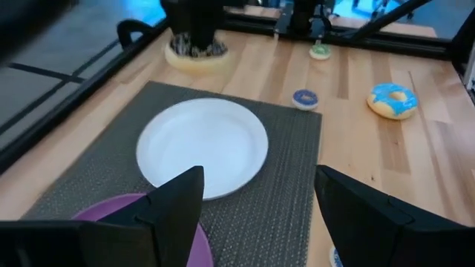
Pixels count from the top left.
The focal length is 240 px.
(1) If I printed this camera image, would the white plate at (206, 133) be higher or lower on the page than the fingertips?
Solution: Higher.
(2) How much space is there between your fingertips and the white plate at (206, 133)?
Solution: About 11.8 inches.
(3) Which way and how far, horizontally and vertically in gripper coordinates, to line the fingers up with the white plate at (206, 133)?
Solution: 2.6 inches to the left, 3.0 inches down.
